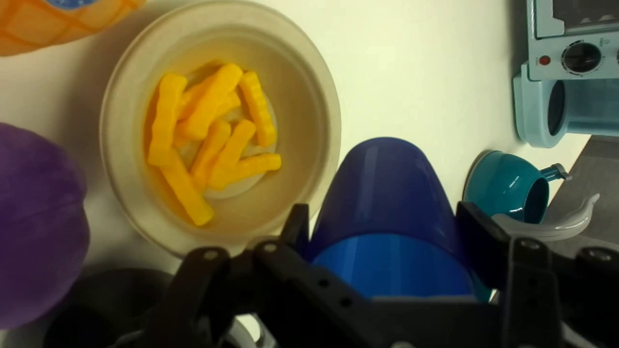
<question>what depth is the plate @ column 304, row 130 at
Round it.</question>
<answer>26 cm</answer>
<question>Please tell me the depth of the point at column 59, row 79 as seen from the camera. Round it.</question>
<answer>18 cm</answer>
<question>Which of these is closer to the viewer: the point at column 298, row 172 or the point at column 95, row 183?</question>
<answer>The point at column 95, row 183</answer>
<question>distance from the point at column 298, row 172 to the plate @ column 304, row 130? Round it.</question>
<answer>3 cm</answer>
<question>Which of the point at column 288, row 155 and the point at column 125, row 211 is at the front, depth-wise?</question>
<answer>The point at column 125, row 211</answer>
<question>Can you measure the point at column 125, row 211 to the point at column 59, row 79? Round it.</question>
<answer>7 cm</answer>
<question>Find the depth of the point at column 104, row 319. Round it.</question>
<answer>17 cm</answer>
